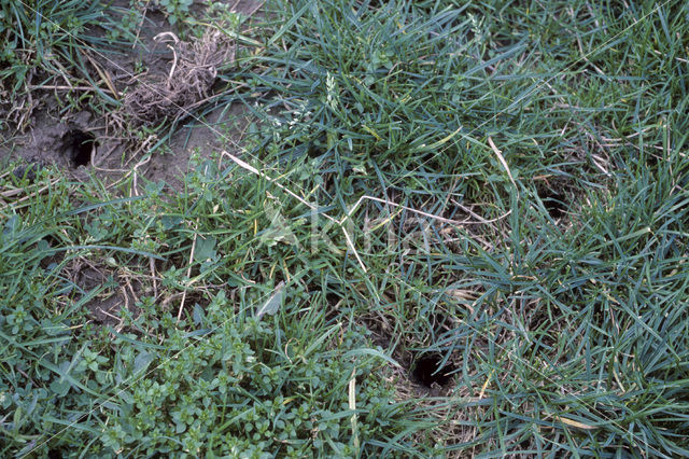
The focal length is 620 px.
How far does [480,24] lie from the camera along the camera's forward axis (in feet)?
9.77

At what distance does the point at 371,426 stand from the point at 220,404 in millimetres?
571

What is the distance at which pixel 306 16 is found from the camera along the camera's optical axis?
2.88 m

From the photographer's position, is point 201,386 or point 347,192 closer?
point 201,386

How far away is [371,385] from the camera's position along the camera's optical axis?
7.77ft

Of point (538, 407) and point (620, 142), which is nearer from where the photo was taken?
point (538, 407)

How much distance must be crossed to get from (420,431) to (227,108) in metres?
1.64

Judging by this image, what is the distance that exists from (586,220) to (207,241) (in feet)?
5.35

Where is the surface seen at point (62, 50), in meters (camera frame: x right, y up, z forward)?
(-1.28, 0.81, 2.81)

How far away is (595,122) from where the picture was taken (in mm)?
2947

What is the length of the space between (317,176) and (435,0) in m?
1.13

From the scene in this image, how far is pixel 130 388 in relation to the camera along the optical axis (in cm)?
225

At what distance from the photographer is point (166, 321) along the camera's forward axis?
2.39 meters

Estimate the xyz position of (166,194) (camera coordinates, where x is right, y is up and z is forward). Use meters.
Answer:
(-0.76, 0.15, 2.64)

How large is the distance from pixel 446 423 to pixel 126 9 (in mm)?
2360

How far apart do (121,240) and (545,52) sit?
7.17 feet

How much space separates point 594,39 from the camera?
311 cm

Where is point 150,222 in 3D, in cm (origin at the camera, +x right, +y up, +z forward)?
(-79, 3, 251)

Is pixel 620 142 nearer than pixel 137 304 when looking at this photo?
No

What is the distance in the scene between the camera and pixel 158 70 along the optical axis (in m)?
2.90

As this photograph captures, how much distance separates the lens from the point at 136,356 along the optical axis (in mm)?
2346
